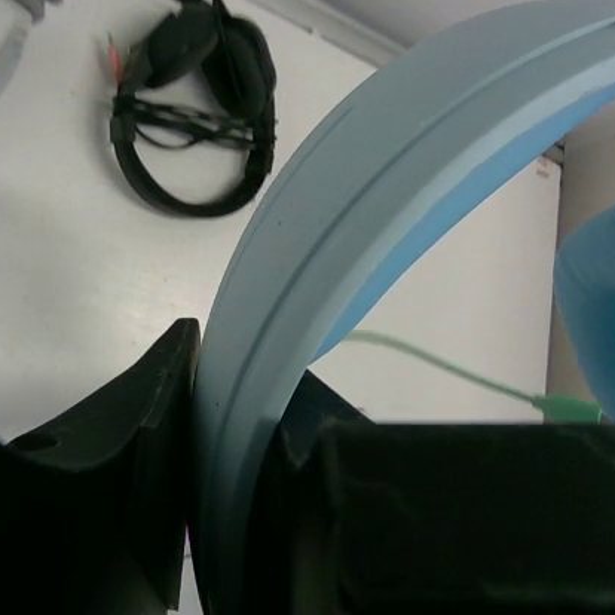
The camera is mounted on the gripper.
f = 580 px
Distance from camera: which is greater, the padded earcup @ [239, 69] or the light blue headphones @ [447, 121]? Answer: I'd go with the padded earcup.
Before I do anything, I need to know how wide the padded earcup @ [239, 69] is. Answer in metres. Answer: I'd estimate 0.062 m.
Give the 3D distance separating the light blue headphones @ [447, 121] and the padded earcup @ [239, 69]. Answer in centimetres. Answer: That's roughly 46.0 cm.
